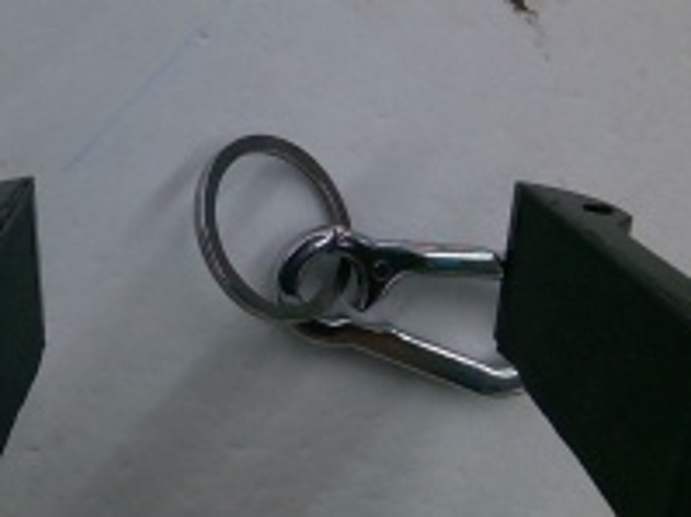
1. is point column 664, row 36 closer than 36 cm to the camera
Yes.
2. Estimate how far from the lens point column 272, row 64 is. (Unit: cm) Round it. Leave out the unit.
13
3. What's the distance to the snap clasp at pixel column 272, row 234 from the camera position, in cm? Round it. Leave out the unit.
13
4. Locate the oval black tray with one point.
Not in this picture.
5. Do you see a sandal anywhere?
No.
